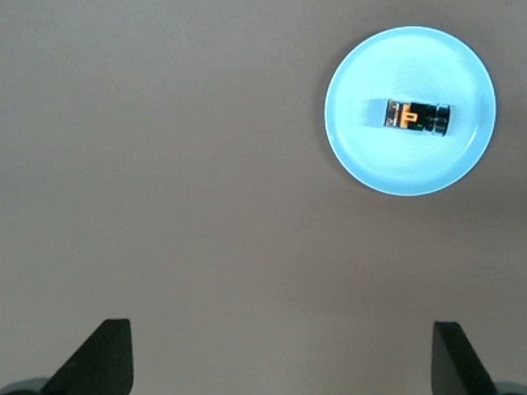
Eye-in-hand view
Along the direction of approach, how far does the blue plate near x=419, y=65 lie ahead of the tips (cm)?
41.1 cm
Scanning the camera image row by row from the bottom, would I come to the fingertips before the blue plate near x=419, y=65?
yes
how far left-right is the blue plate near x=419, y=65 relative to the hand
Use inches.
5.0 in right
